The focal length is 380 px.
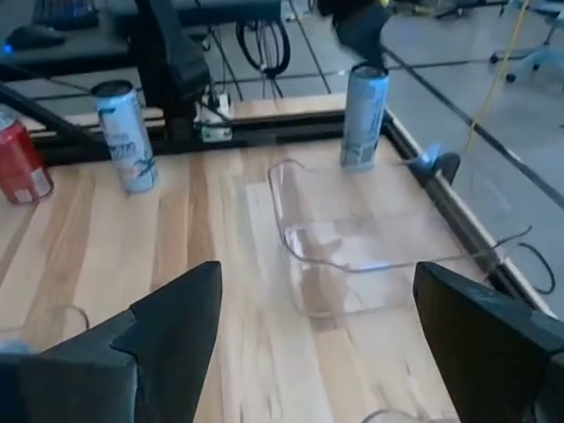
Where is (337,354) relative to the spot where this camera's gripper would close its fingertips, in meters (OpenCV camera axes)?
(0.046, 0.127, 0.281)

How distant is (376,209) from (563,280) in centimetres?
139.9

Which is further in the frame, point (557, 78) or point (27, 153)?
point (557, 78)

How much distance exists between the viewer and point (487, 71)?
10.282ft

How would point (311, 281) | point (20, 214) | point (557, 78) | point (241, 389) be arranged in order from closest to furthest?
point (241, 389), point (311, 281), point (20, 214), point (557, 78)

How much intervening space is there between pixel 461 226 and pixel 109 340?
1.721 ft

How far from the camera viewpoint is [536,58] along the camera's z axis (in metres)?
3.088

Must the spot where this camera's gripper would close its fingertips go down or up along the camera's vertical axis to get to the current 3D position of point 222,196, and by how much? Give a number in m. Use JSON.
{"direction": "up", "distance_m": 0.041}

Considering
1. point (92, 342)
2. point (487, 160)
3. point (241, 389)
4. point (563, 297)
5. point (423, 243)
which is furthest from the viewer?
point (487, 160)

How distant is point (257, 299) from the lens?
0.442m

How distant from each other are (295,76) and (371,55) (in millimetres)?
2594

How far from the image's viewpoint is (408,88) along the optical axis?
2.905 m

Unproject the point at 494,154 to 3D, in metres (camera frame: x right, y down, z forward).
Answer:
(1.232, -0.331, 2.207)

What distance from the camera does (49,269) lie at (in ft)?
1.557

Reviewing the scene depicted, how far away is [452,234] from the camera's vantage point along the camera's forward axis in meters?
0.517

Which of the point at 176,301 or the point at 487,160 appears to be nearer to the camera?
the point at 176,301

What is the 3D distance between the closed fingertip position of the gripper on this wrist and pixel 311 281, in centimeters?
35.8

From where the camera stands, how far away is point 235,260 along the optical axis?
1.592ft

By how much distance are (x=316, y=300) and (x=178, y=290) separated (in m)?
0.371

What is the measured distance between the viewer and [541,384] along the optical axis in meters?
0.061

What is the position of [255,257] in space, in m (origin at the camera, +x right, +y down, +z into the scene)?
(-0.034, 0.059, 0.489)

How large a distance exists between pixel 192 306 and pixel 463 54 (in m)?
3.974

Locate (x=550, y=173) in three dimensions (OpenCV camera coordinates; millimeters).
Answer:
(1463, -208, 2062)

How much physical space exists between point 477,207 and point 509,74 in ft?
10.223

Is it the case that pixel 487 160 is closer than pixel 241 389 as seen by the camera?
No

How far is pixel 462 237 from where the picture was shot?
506 mm

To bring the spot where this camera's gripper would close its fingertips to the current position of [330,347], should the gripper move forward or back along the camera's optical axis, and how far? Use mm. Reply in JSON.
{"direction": "forward", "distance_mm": 286}
